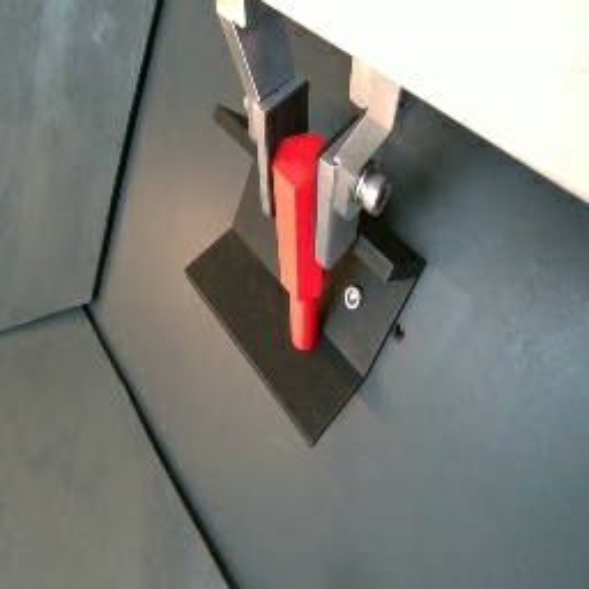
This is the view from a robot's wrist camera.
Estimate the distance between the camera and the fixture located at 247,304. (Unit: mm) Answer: 221
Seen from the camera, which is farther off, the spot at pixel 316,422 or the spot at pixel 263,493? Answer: spot at pixel 263,493
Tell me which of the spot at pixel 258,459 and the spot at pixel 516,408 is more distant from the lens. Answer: spot at pixel 258,459
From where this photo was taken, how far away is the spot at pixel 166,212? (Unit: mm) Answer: 304
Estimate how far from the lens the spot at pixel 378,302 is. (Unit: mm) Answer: 191
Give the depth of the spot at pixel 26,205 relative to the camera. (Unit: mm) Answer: 338
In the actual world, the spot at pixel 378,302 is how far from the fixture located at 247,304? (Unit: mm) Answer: 79
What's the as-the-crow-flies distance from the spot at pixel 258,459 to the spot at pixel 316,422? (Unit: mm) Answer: 87
